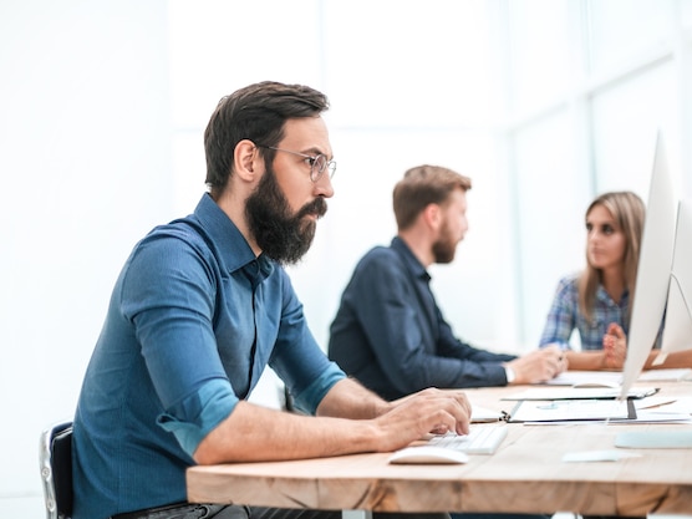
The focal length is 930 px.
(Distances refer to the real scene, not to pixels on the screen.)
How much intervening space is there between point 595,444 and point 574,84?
3622 millimetres

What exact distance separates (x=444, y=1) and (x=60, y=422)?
16.3ft

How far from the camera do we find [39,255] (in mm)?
4907

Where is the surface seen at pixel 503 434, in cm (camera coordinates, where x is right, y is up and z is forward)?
(27, -30, 158)

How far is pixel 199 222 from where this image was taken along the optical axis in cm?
178

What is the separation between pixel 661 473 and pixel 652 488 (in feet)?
0.23

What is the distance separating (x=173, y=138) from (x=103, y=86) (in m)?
0.88

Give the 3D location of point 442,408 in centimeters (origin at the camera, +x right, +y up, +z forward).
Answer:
(16, -25, 155)

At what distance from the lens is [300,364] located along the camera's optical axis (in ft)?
6.59

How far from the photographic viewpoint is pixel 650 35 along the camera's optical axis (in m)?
3.96

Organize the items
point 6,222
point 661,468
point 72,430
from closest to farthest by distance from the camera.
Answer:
point 661,468, point 72,430, point 6,222

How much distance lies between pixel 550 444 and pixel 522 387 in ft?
3.69

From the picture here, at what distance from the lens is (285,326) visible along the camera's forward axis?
2.00m

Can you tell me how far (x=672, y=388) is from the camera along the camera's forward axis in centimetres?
233

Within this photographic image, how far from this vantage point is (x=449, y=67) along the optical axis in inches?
241

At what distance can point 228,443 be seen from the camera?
1388mm

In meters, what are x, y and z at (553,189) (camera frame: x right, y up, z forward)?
(1.20, 0.40, 5.39)

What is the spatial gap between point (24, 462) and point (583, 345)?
301cm

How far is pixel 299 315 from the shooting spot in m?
2.04

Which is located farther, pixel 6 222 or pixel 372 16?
pixel 372 16

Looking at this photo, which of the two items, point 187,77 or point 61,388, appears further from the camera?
point 187,77

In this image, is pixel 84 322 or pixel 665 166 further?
pixel 84 322

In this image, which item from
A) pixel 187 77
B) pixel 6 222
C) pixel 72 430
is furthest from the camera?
pixel 187 77
